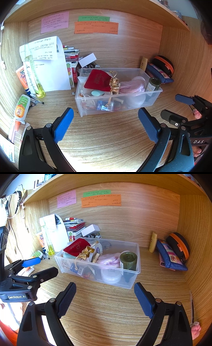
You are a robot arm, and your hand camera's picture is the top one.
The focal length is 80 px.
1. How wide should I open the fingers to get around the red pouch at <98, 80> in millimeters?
61 mm
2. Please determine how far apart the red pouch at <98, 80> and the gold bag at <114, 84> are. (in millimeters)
45 mm
